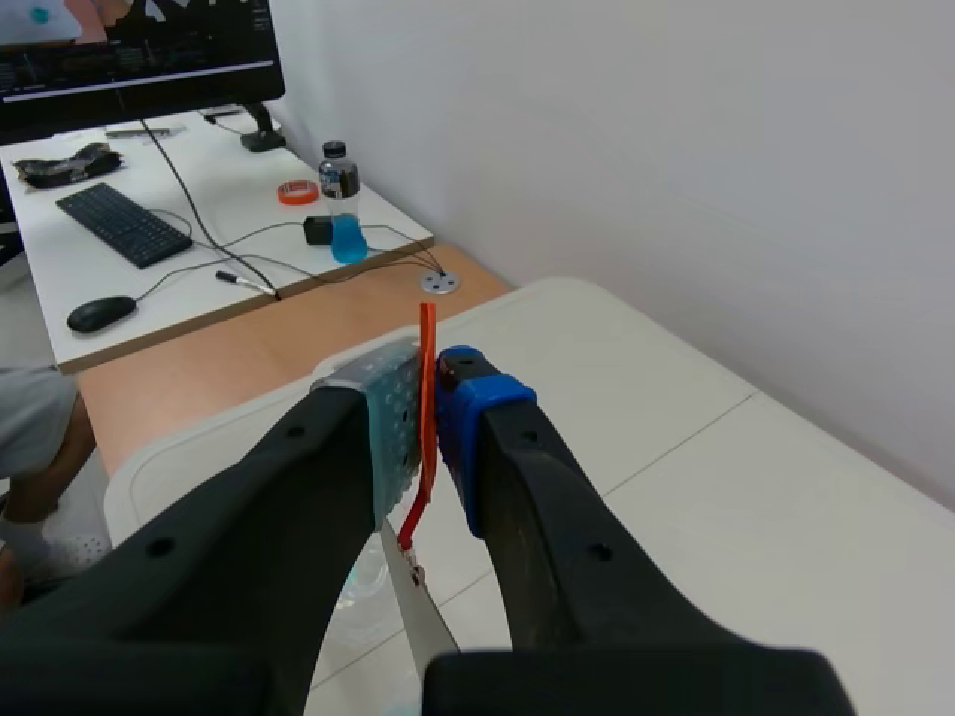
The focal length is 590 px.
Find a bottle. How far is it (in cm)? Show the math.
Location: (336, 172)
Opposite edges: (335, 141), (349, 261)
Size in pixels = √((349 − 335)² + (261 − 141)²) = 121 px
Physical size ≈ 22.9 cm
Depth = focal length × physical size / size in pixels = 590 × 22.9 / 121 = 111.7 cm
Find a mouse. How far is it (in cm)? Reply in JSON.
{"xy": [97, 313], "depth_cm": 96.8}
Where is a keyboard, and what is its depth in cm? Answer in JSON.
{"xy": [114, 217], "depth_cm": 124.6}
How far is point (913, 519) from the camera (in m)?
0.457
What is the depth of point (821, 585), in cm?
41.7
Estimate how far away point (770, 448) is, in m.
0.511
